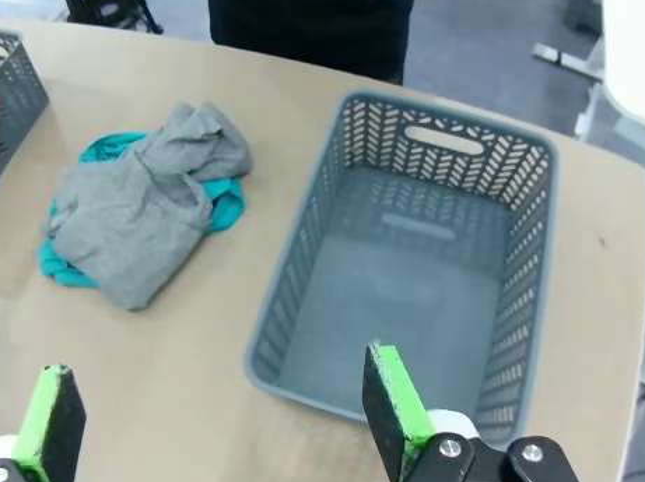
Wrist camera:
[INFO] the point at 606,464 range from camera (mm): 432
[INFO] the point at 297,340 camera range (mm): 498
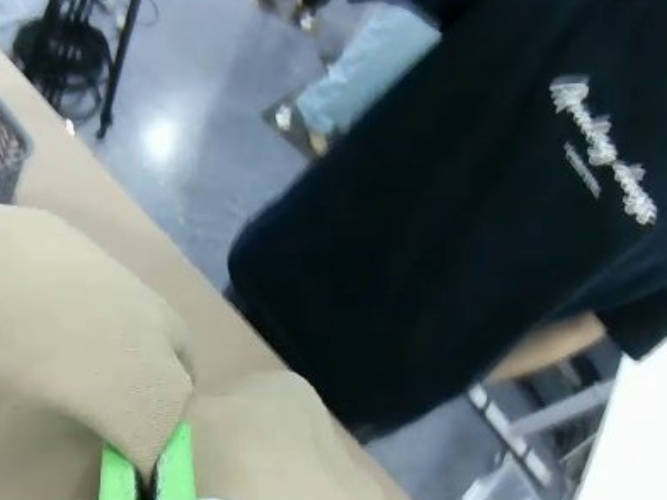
[INFO] the point at 276,79 range from camera (mm): 2519
[INFO] the point at 164,138 camera range (mm): 1981
